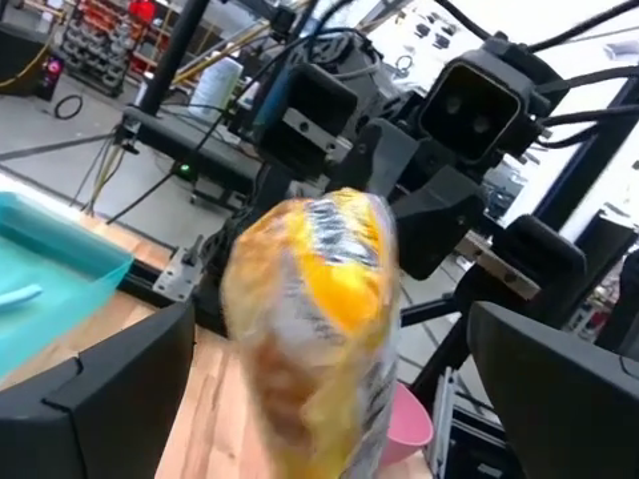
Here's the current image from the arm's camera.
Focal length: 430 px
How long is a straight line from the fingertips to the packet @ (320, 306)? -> approximately 0.01 m
